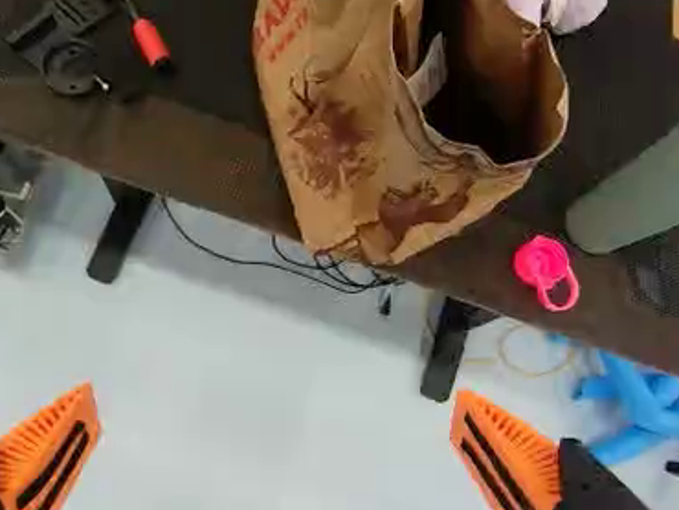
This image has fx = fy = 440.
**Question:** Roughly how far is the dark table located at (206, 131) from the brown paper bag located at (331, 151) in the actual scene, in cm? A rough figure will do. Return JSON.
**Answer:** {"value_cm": 16}

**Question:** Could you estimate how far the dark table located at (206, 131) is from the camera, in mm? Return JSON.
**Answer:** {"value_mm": 517}

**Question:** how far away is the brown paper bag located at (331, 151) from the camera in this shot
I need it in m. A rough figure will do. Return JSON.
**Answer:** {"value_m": 0.46}

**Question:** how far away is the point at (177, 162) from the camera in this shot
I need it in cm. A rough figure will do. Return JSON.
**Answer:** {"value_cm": 49}

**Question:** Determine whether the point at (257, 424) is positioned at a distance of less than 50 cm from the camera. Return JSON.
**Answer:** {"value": false}

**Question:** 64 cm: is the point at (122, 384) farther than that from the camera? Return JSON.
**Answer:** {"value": true}

